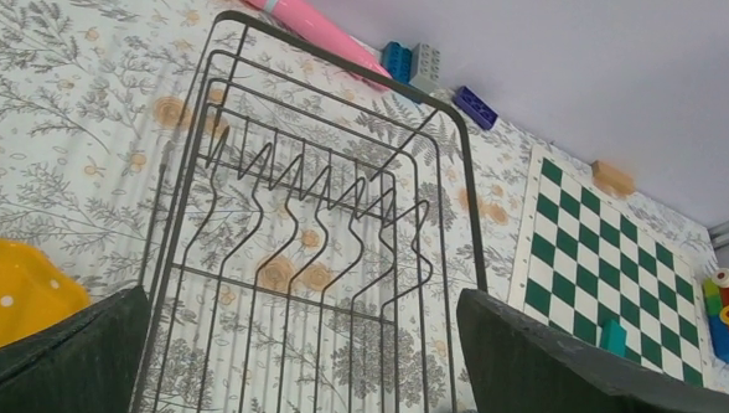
(1) Tell me by how much the spot at column 4, row 321 is farther from the camera than the spot at column 4, row 399. Use meters.
Solution: 0.251 m.
(2) Which sits in front relative to the camera, the spot at column 449, row 204 or the spot at column 321, row 404?
Solution: The spot at column 321, row 404.
(3) Okay, the spot at column 692, row 132 versus the spot at column 182, row 163: which one's closer to the camera?
Solution: The spot at column 182, row 163.
(4) For this image, determine the depth of the spot at column 668, row 337. Use meters.
Solution: 0.735 m.
